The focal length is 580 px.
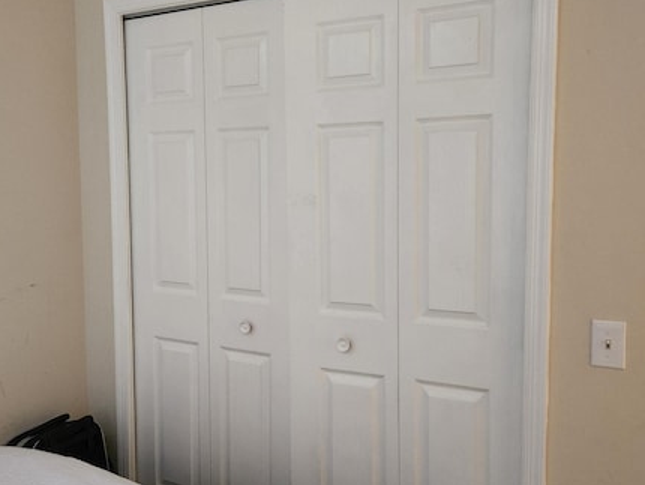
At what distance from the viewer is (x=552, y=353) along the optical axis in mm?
1634

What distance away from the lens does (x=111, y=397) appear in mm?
2289

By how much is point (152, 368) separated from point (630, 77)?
188 centimetres

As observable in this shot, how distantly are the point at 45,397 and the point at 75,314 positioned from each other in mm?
328

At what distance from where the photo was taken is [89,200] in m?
2.25

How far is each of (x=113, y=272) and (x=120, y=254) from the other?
8cm

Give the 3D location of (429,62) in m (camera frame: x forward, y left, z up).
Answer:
(1.71, -0.31, 0.53)

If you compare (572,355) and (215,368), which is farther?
(215,368)

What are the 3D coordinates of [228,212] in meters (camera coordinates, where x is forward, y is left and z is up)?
(2.06, 0.34, 0.11)

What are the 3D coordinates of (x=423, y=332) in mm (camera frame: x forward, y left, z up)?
(1786, -305, -273)

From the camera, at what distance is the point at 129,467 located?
229 cm

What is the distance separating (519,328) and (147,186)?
141 centimetres

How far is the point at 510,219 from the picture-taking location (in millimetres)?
1673

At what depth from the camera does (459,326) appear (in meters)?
1.75

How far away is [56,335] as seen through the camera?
218 centimetres

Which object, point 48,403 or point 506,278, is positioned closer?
point 506,278

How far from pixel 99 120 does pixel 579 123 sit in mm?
1684

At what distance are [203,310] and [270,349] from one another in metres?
0.31

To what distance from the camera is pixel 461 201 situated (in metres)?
1.72

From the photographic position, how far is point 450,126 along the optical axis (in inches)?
67.3

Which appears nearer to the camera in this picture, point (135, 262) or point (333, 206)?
point (333, 206)
